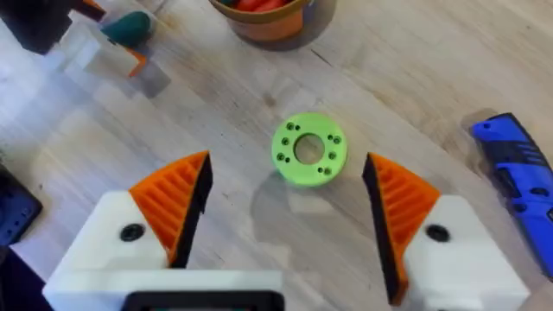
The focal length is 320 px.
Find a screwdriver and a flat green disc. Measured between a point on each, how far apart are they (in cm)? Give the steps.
Screwdriver: at (518, 173), depth ≈ 33.3 cm
Flat green disc: at (309, 149), depth ≈ 38.8 cm
Gap across the image ≈ 21.6 cm
Depth gap = 38.8 - 33.3 = 5.5 cm
Total distance = √(gap across the image² + depth gap²) = √(21.6² + 5.5²) = 22.3 cm
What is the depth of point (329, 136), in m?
0.375
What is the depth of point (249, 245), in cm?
38.8
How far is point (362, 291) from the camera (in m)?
0.369
